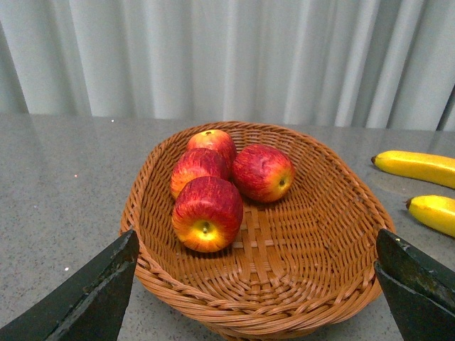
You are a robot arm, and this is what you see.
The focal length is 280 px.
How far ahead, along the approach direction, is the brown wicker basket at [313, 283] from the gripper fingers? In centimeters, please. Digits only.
8.9
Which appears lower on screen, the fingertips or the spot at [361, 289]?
The spot at [361, 289].
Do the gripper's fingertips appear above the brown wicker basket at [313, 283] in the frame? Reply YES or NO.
YES.
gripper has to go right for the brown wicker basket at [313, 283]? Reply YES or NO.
YES.
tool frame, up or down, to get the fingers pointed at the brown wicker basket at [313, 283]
down
